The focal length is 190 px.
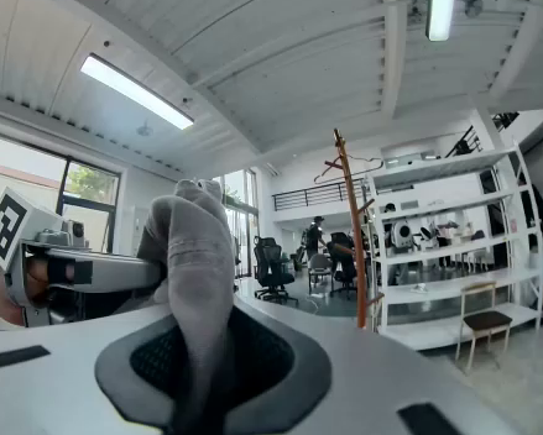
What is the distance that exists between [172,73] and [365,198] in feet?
8.530

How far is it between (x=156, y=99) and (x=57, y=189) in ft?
7.455

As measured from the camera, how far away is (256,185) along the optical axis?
22.288 ft

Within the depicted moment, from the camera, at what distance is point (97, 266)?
4.21 inches

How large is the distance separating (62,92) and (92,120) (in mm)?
624

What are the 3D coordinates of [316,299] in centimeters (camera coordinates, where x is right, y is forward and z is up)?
(82.4, 327.6, -144.1)

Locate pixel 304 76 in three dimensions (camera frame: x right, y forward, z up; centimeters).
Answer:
(43.8, 177.1, 150.8)

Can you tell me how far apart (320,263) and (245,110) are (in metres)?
2.984

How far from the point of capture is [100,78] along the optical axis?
2.879 ft

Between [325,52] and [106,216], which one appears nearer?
[325,52]

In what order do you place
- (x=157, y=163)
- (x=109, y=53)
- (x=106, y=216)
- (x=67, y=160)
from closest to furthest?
(x=109, y=53) → (x=67, y=160) → (x=106, y=216) → (x=157, y=163)

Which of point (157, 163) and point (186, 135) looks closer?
point (186, 135)

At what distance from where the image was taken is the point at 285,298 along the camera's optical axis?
126.27 inches

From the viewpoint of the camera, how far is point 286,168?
7.413m

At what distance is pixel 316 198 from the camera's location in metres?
7.867

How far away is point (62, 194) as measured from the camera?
1695 millimetres

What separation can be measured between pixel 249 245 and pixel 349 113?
4975mm

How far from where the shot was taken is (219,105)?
1.929 m

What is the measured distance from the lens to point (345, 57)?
156.0 cm

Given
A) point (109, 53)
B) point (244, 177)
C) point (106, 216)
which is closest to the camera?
point (109, 53)

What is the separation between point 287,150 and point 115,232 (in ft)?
10.470

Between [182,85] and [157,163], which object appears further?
[157,163]

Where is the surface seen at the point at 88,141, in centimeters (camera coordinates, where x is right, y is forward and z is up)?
(-267.9, 180.8, 115.8)
